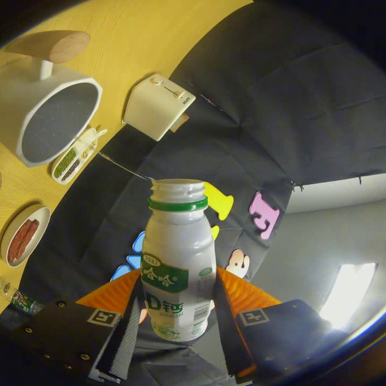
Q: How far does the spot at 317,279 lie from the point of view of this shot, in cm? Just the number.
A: 118.5
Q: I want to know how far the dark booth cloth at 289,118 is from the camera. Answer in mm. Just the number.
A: 913
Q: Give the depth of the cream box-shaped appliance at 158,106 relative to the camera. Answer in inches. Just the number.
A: 17.0
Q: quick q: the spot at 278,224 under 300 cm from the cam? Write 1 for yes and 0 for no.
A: 1
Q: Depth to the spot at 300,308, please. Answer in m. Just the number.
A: 0.058
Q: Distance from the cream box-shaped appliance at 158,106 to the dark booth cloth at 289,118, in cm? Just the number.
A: 91.1
